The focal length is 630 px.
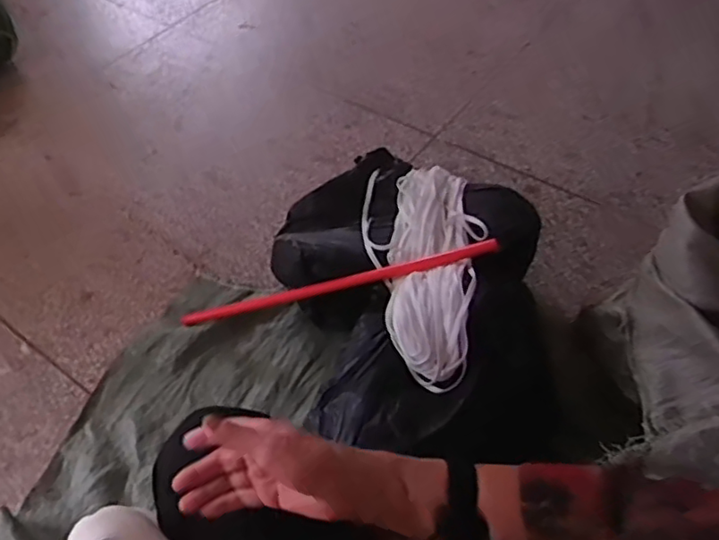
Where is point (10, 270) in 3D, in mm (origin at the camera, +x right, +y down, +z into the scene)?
(-743, 1, 1336)

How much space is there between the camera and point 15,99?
171.8 cm

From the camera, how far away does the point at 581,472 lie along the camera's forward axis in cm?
45.2

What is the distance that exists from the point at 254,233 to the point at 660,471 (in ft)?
3.00

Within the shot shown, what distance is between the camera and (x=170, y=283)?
131.4 centimetres

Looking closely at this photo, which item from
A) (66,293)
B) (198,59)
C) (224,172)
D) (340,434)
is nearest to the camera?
(340,434)

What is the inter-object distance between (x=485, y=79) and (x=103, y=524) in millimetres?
1458

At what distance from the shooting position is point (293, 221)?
1.26 meters

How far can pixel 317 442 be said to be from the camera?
18.64 inches

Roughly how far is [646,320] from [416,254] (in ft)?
1.23

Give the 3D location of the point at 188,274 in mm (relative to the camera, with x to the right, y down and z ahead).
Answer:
(-363, 9, 1332)

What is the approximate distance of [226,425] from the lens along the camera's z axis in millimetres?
470

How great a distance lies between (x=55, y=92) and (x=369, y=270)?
44.49 inches

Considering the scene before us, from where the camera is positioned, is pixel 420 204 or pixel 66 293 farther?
pixel 66 293

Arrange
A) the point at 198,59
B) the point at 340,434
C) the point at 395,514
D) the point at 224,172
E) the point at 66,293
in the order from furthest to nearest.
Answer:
the point at 198,59, the point at 224,172, the point at 66,293, the point at 340,434, the point at 395,514

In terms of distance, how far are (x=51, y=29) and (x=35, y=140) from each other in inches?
24.90

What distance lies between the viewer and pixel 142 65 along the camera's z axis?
6.089 feet

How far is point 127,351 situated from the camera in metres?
1.20

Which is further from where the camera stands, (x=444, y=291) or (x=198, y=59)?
(x=198, y=59)

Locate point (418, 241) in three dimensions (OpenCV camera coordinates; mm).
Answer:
(101, -49, 1083)

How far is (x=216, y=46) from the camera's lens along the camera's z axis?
185.3 centimetres

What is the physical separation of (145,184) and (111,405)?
590mm
